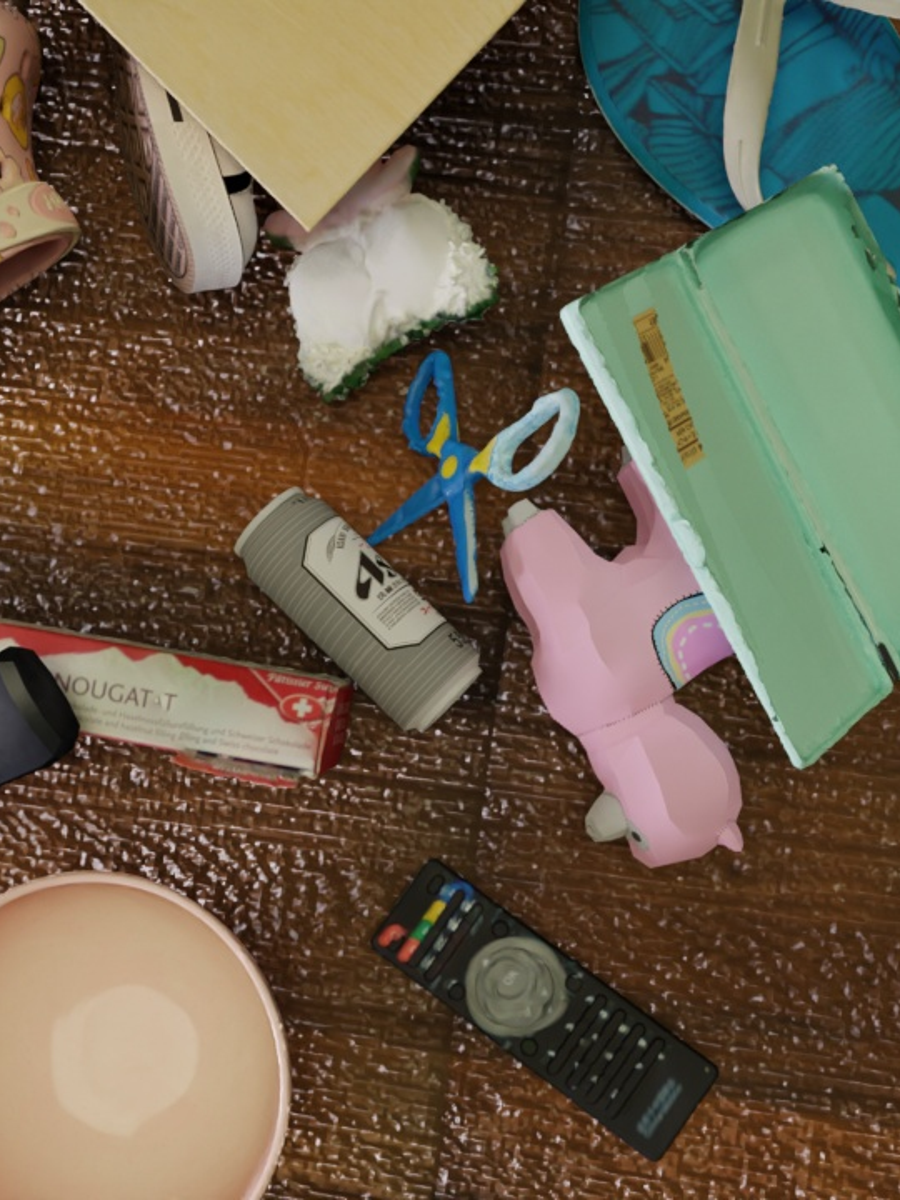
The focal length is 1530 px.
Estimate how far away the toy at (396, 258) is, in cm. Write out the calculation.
Edge pixels: (298, 362), (484, 248)
Real span ≈ 9.1 cm
Span in pixels = √((484 − 298)² + (362 − 248)²) = 218 px
Depth = focal length × real span ÷ span in pixels = 1530 × 9.1 ÷ 218 = 63.9 cm
